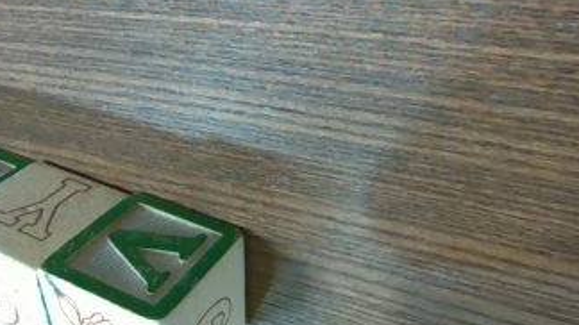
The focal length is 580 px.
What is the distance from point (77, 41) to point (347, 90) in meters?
0.059

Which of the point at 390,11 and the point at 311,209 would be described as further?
the point at 311,209

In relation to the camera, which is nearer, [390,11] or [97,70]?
[390,11]

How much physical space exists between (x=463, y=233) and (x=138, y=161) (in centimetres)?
7.0

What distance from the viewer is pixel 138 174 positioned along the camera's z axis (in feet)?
0.421

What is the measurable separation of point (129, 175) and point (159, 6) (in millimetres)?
43

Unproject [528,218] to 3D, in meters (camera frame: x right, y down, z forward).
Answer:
(0.037, 0.009, 0.089)

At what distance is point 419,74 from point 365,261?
39 millimetres

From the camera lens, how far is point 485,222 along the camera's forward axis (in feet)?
0.305

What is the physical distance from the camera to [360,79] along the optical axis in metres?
0.092

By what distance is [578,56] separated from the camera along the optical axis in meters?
0.075

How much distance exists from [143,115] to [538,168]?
0.075 meters

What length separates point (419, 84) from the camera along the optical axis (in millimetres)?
87

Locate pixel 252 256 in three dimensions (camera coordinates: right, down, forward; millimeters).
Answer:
(-8, 20, 123)

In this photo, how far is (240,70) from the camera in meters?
0.102

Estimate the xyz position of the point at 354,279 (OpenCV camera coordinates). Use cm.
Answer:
(1.3, 2.3, 11.2)

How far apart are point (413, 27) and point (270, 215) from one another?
0.048 metres

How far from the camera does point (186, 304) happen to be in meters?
0.104

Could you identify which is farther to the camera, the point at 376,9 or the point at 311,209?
the point at 311,209

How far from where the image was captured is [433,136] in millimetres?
90

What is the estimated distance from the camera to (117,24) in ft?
0.362
